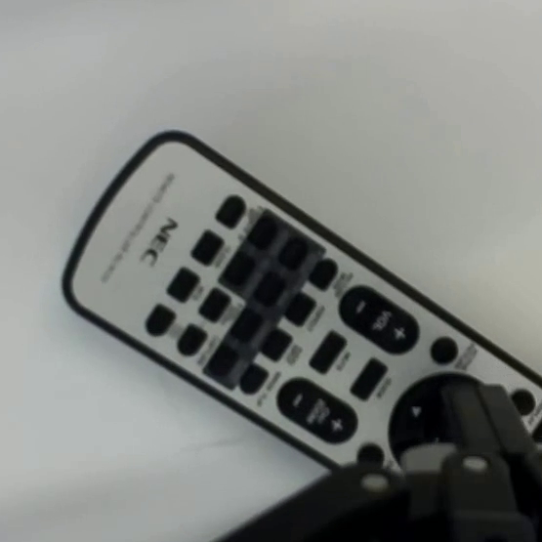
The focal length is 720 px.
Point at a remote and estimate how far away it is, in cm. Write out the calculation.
Pixel: (212, 276)
Endpoints: (297, 447), (408, 285)
Size in pixels = √((408 − 297)² + (447 − 285)²) = 196 px
Real size ≈ 4.9 cm
Distance = focal length × real size / size in pixels = 720 × 4.9 / 196 = 18.0 cm
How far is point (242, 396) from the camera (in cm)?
17.5
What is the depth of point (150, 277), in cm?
16.8
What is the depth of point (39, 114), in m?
0.181
